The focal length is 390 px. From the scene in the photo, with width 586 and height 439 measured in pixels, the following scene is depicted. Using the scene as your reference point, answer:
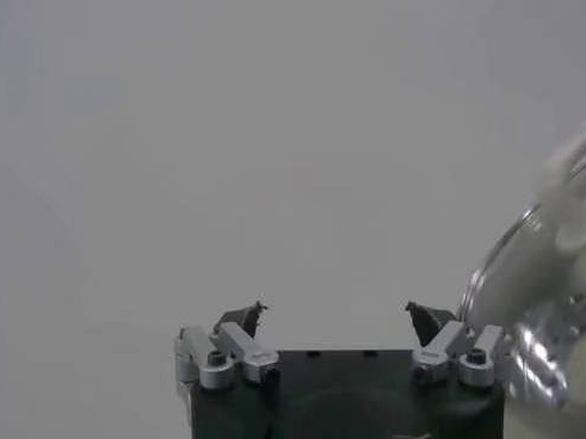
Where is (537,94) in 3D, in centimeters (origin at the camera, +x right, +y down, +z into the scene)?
(29.6, -15.1, 45.6)

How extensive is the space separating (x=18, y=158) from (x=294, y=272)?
0.327 meters

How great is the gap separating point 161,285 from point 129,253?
51 mm

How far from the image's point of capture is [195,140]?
446 millimetres

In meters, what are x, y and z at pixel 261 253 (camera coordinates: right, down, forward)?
(-0.034, 0.039, 0.449)

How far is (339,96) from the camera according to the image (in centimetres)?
45.0

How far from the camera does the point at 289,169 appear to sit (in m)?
0.450

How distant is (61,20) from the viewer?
44.0 cm

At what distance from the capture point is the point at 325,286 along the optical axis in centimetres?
45.1

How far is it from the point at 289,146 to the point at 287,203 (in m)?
0.065

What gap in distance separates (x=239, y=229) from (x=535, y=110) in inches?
14.99

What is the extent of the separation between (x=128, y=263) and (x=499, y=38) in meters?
0.507

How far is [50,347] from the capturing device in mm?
451

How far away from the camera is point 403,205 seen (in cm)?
45.2

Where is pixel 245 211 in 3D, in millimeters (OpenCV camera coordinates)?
(-53, -9, 448)

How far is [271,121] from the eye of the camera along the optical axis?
0.448m

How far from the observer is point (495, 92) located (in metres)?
0.455

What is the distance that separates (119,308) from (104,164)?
16.1 centimetres
